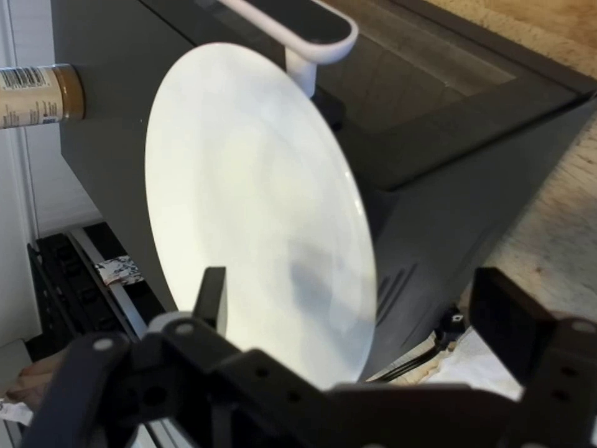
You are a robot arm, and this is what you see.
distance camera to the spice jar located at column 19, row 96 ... 315 millimetres
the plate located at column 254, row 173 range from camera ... 185 millimetres
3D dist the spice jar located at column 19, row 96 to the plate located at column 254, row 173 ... 236 millimetres
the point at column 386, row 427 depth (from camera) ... 81 millimetres
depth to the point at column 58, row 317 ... 1585 millimetres
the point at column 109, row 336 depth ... 106 millimetres
